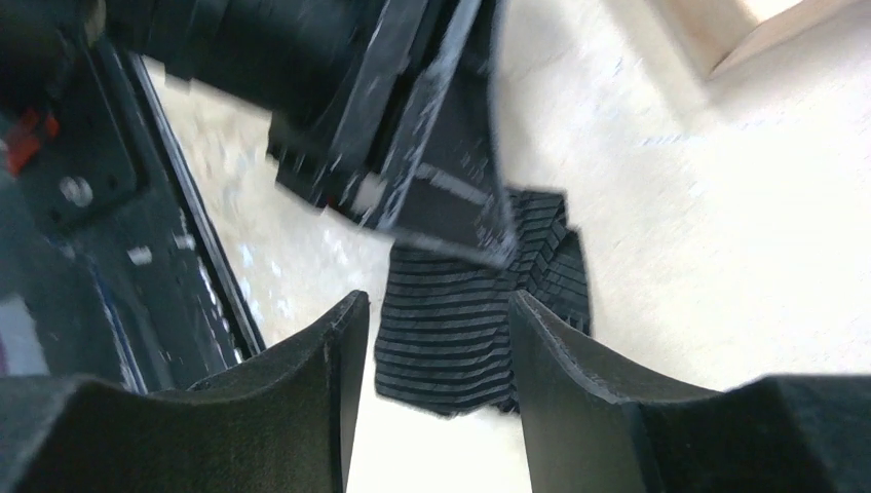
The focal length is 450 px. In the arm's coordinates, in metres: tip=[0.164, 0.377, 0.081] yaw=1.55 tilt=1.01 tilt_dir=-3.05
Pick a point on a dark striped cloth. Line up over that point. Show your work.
Dark striped cloth: pixel (443, 344)
Spot straight below the gripper: (459, 300)
Error right in the picture ≈ -0.007 m
Error up in the picture ≈ -0.020 m
Picture right, in the arm's axes = (cos(yaw), sin(yaw)) = (cos(1.55), sin(1.55)) = (0.021, 1.000)
Picture up, in the arm's axes = (-sin(yaw), cos(yaw)) = (-1.000, 0.021)
Move = error right × picture right + error up × picture up = -0.007 × (0.021, 1.000) + (-0.020) × (-1.000, 0.021) = (0.020, -0.007) m
Goal = tip + move = (0.164, 0.377) + (0.020, -0.007) = (0.184, 0.370) m
Length of the move = √(0.020² + (-0.007)²) = 0.021 m
Lined up already (within 0.02 m)? 0.021 ≥ 0.02, so no
